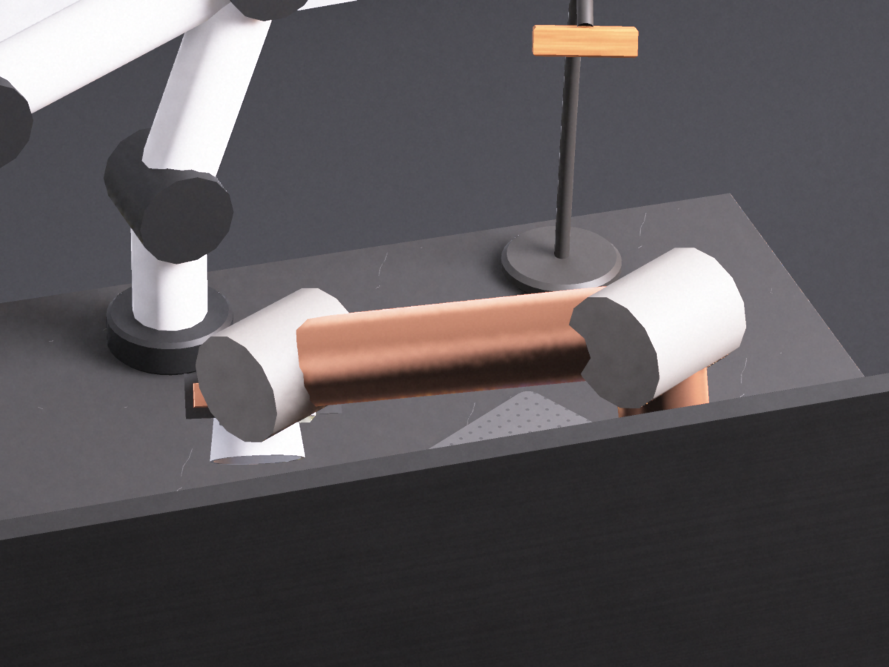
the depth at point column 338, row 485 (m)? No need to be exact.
About 2.5 meters from the camera.
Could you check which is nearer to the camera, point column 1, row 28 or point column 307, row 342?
Point column 307, row 342 is closer.
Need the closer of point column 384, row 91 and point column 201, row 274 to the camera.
Point column 201, row 274 is nearer.
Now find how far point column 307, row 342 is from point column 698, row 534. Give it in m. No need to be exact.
roughly 0.4 meters
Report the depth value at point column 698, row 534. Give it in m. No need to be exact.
Point column 698, row 534 sits about 2.6 meters away.
